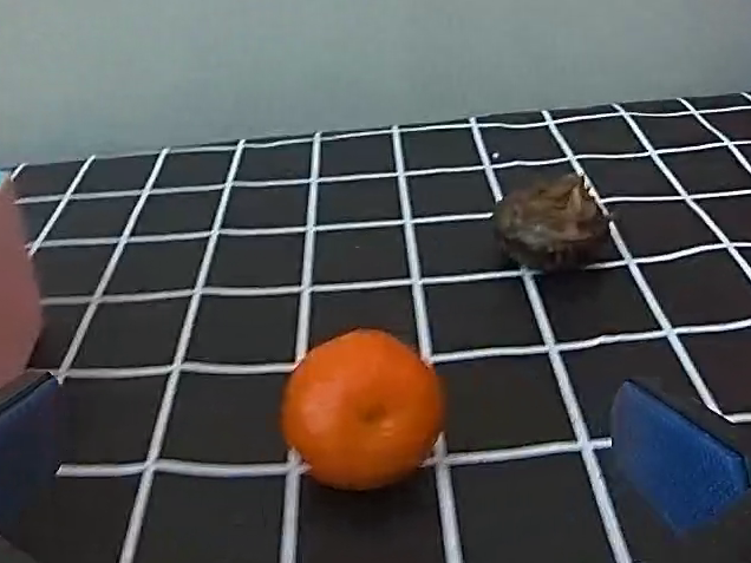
[request] Of the dark brown wrinkled fruit near (554,227) or the tangerine near (364,407), which would a left-moving sweep hit last?
[reply] The tangerine.
[request] To bring the tangerine near (364,407) toward the dark brown wrinkled fruit near (554,227), should the gripper drag it leftward in the image?
[reply] No.
[request] Reading the picture downward from its upper edge, which comes last, the tangerine near (364,407) or the dark brown wrinkled fruit near (554,227)?
[reply] The tangerine.
[request] If this photo were rotated 180 degrees, which would then sit nearer the bottom edge, the tangerine near (364,407) or the dark brown wrinkled fruit near (554,227)?
[reply] The dark brown wrinkled fruit.
